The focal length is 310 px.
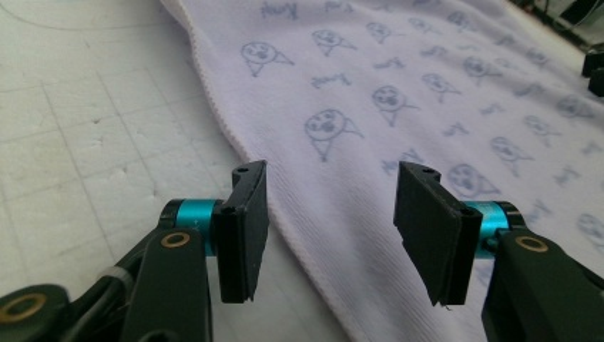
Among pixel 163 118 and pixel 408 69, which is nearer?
pixel 163 118

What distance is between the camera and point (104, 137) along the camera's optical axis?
11.6 centimetres

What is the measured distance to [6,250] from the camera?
87mm

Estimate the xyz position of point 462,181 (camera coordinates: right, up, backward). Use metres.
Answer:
(0.086, -0.006, -0.165)

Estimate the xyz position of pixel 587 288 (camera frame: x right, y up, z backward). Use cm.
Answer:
(5.0, -2.0, -5.3)

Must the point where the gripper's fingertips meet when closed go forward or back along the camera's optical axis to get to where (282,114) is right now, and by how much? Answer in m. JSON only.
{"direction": "forward", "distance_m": 0.032}

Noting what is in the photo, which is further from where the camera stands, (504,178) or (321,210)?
(504,178)

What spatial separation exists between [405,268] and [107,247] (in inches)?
3.71

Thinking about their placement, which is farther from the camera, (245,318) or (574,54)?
(574,54)

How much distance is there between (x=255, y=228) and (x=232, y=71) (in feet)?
0.342

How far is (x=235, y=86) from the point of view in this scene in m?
0.149

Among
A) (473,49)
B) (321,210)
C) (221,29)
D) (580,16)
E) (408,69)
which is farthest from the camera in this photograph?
(580,16)

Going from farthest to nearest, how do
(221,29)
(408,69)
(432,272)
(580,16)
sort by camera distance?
(580,16)
(408,69)
(221,29)
(432,272)

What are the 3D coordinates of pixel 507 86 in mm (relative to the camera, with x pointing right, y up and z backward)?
(166, 69, -249)

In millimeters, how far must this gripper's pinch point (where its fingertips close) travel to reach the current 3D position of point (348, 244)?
21

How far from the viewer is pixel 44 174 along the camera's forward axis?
0.335 feet

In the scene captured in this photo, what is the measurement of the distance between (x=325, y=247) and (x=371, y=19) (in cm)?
20.3

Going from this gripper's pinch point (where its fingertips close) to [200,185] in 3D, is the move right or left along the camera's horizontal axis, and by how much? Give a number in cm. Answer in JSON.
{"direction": "left", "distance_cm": 4.8}

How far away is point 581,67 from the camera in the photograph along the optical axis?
32.1cm

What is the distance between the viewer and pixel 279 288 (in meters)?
0.104

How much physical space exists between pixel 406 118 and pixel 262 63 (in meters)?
0.088

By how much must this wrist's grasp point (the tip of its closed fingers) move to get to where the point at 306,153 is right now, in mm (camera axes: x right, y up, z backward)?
(-8, 15, -18)

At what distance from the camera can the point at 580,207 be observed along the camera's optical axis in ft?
0.601

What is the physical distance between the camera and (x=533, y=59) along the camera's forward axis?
11.77 inches

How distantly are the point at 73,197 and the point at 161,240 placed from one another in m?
0.059

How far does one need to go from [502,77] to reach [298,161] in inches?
8.72

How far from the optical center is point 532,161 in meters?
0.197
